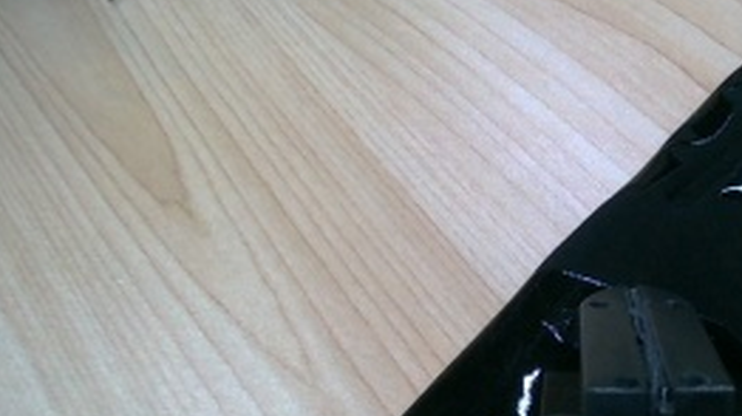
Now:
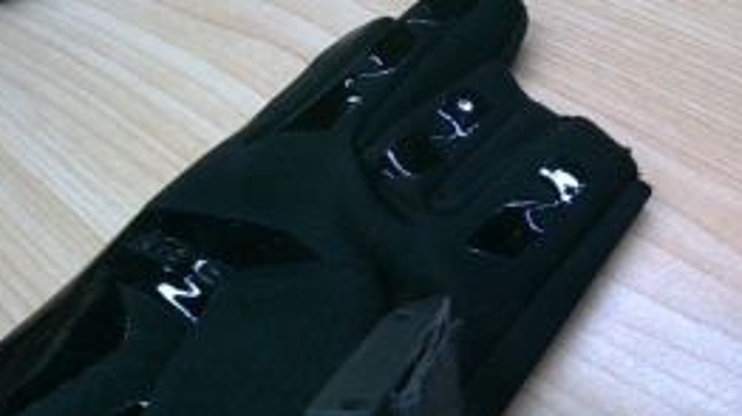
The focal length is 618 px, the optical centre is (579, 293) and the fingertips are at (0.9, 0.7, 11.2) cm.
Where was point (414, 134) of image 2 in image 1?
out of view
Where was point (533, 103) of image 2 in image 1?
out of view
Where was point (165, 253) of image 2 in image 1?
[590, 331]
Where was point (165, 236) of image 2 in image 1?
[587, 313]
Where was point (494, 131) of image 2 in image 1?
out of view
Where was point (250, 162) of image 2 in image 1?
[685, 231]
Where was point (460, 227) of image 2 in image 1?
out of view
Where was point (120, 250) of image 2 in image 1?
[528, 317]
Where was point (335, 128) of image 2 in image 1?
out of view
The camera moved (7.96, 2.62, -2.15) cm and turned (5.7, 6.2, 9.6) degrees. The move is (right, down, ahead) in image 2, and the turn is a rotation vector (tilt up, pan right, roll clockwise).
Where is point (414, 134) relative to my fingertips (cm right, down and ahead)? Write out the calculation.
Match in image 1: out of view, so can't triangulate
Depth ≈ 14.4 cm
Right of the camera = (x − centre x) × depth / focal length = (414 − 579) × 14.4 / 618 = -3.8 cm
Down from the camera = (y − centre y) × depth / focal length = (134 − 293) × 14.4 / 618 = -3.7 cm
Offset = (right, down, depth) − fingertips = (-3.8, -3.7, 14.4) − (0.9, 0.7, 11.2) = (-4.7, -4.4, 3.2) cm
Is that point where the fingertips would close? no
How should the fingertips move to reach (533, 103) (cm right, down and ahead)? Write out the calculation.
Match in image 1: out of view, so can't triangulate
Depth ≈ 15.6 cm
Right of the camera = (x − centre x) × depth / focal length = (533 − 579) × 15.6 / 618 = -1.2 cm
Down from the camera = (y − centre y) × depth / focal length = (103 − 293) × 15.6 / 618 = -4.8 cm
Offset = (right, down, depth) − fingertips = (-1.2, -4.8, 15.6) − (0.9, 0.7, 11.2) = (-2.1, -5.5, 4.4) cm
Is that point where the fingertips would close? no
